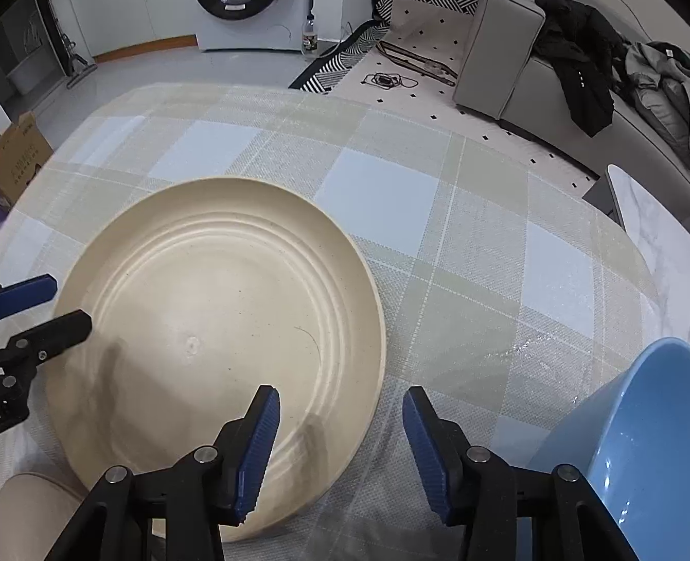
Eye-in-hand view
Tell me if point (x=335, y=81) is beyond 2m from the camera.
No
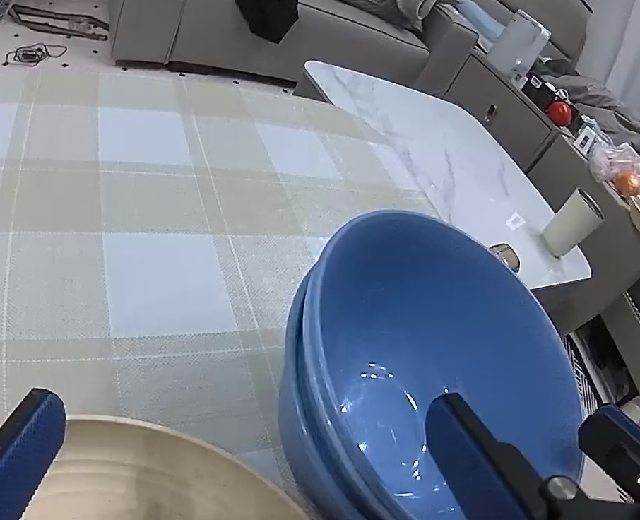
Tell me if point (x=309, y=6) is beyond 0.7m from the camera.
Yes
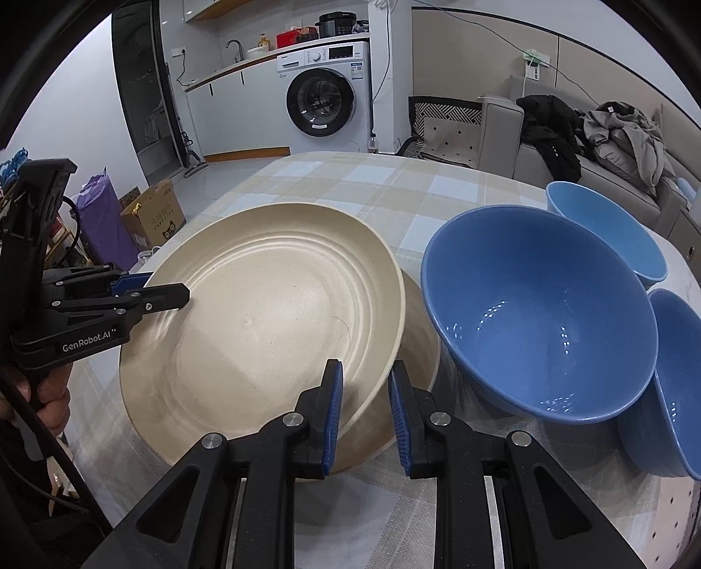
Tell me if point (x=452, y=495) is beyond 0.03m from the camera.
Yes
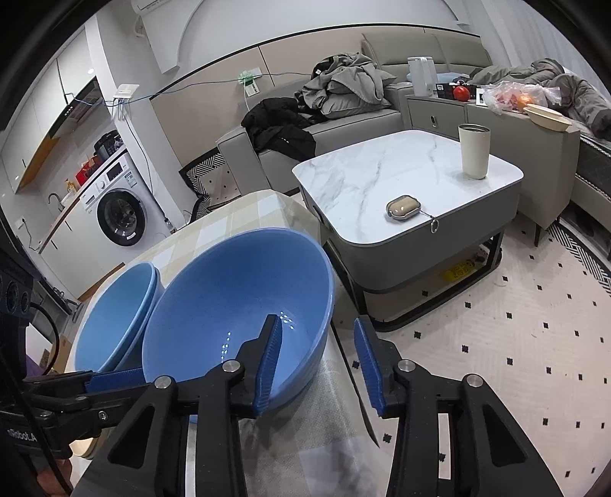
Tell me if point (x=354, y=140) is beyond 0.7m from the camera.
Yes
